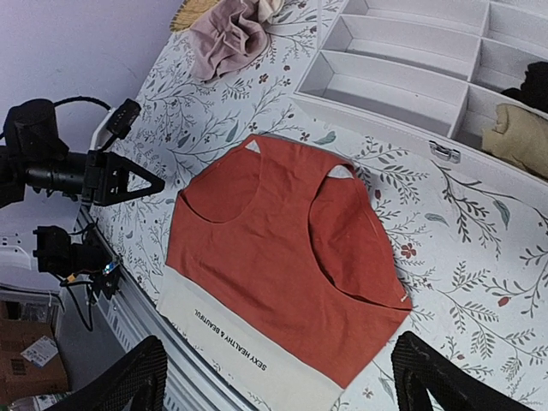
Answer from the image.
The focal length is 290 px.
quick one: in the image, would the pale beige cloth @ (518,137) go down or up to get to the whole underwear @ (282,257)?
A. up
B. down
B
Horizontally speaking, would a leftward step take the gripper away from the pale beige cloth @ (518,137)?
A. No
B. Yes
B
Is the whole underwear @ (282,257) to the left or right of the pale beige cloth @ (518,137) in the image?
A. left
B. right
A
